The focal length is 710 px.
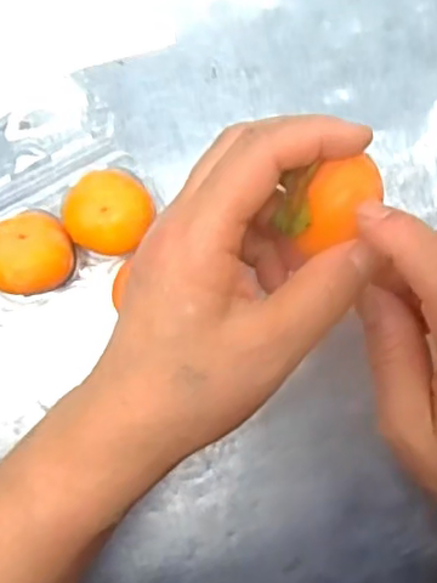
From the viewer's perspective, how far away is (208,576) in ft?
1.516

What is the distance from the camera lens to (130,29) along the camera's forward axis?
1.531 feet

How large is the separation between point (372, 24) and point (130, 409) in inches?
13.21

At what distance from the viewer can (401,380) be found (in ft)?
0.898

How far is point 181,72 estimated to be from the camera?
46.4 cm

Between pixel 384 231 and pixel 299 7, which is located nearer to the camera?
pixel 384 231

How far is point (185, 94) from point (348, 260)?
0.247m

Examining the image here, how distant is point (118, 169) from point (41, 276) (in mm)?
79

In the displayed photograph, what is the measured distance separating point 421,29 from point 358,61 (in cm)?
4.9

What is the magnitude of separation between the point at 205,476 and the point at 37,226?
18.6cm

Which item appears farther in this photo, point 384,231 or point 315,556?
point 315,556

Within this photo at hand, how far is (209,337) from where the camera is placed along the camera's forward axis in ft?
0.791

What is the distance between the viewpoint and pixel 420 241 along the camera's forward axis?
23.8 centimetres

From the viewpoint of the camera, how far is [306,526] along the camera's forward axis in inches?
17.92

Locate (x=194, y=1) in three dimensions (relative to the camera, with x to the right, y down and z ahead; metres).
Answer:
(-0.015, -0.192, 0.464)

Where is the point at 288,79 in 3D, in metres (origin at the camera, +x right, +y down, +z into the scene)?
(0.047, -0.141, 0.462)

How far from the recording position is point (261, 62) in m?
0.463

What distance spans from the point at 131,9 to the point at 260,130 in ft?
0.874

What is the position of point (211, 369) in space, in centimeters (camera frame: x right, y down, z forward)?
(-0.1, 2.6, 24.2)

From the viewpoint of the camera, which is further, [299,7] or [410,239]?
[299,7]

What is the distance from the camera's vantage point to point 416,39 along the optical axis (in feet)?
1.513
